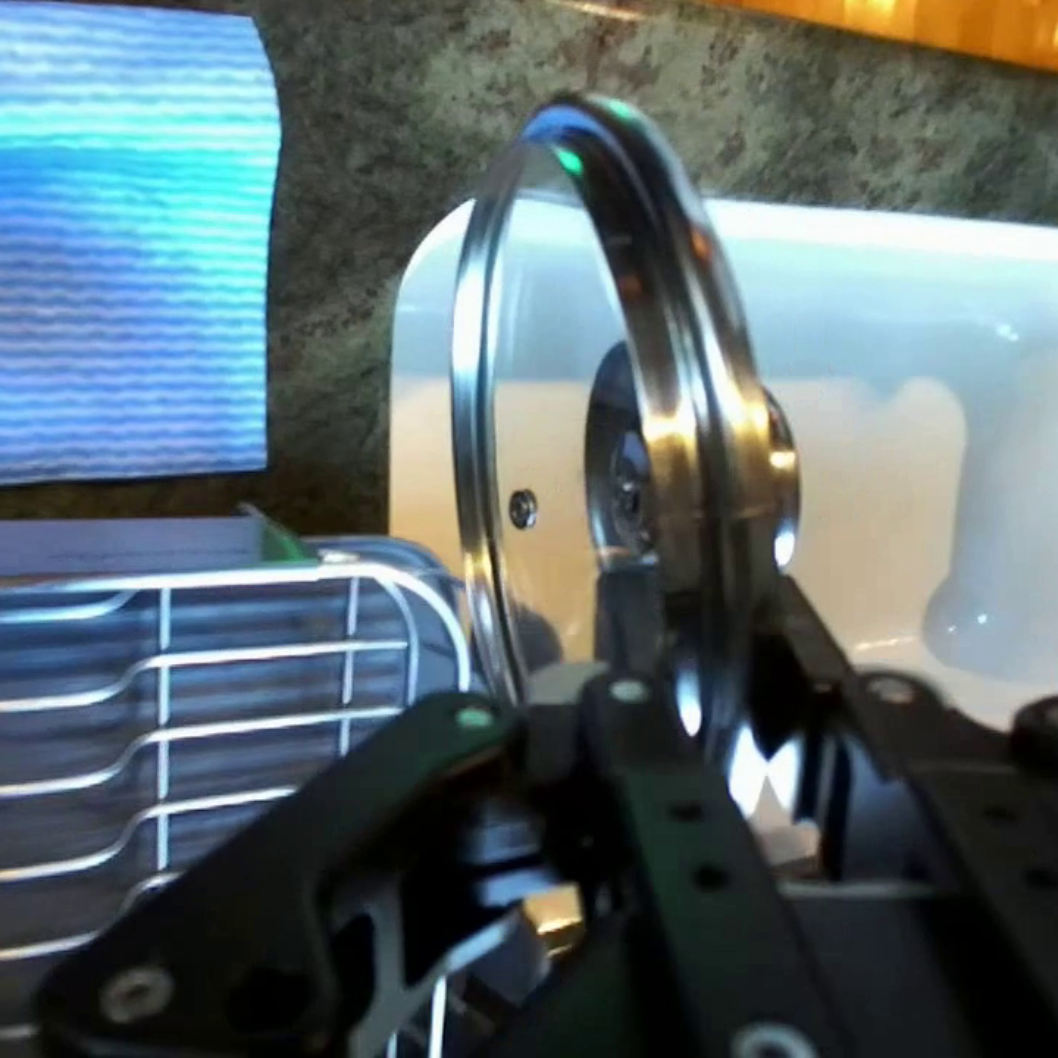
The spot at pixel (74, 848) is 4 centimetres above the work surface.
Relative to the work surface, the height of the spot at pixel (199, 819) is 4 centimetres.
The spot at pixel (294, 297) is 0 centimetres above the work surface.
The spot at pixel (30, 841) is 4 centimetres above the work surface.
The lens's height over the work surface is 44 centimetres.
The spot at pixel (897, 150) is 0 centimetres above the work surface.
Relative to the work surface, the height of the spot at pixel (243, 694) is 4 centimetres.
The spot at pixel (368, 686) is 5 centimetres above the work surface.
